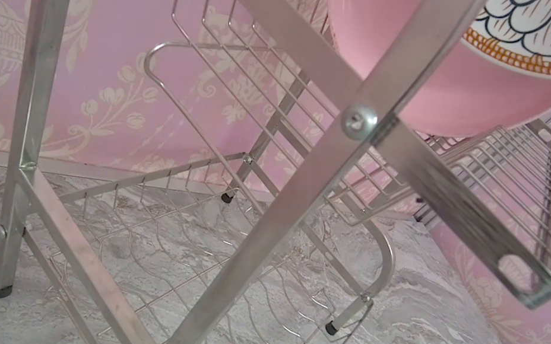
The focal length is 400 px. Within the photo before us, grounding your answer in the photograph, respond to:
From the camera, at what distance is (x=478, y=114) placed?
30.0cm

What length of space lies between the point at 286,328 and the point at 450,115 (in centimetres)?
30.5

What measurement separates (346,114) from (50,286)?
0.358 meters

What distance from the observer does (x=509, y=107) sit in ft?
0.972

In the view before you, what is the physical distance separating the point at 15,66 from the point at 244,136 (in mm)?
283

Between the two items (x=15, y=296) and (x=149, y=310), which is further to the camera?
(x=149, y=310)

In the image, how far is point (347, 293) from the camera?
59.8 centimetres

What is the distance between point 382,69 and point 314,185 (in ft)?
0.128

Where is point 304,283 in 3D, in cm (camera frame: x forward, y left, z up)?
(56.3, -4.1, -15.1)

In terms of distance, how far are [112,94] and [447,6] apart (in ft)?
1.409

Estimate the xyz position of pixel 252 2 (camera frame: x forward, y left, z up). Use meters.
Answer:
(0.146, 0.008, 0.054)

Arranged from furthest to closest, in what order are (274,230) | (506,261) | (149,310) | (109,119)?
(109,119) → (149,310) → (274,230) → (506,261)

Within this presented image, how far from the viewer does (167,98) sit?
494 millimetres

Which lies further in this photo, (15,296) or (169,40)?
(169,40)

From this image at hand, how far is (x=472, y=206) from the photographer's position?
0.117 metres

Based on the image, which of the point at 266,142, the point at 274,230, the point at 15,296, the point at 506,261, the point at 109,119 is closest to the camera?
the point at 506,261

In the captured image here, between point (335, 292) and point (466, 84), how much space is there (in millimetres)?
363

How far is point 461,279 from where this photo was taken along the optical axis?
34.99 inches

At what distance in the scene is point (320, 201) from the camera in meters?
0.135

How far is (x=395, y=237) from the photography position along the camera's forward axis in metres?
0.799

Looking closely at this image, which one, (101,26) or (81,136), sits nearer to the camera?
(101,26)

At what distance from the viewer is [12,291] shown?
0.342 m

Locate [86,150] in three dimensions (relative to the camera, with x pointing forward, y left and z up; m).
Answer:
(0.502, 0.238, 0.023)
